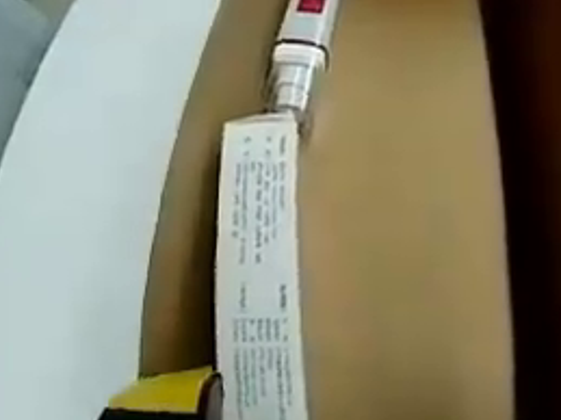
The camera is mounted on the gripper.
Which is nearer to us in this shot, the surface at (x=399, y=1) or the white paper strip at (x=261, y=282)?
The white paper strip at (x=261, y=282) is the nearer one.
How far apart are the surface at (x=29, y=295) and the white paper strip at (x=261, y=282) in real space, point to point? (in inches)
Around 6 inches.
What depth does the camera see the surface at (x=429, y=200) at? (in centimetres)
The surface at (x=429, y=200) sits about 21 centimetres away.
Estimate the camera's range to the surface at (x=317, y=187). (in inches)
9 inches, roughly.
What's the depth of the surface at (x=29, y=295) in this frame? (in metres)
Approximately 0.23 metres.
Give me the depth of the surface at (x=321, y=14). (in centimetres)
About 23 centimetres from the camera.
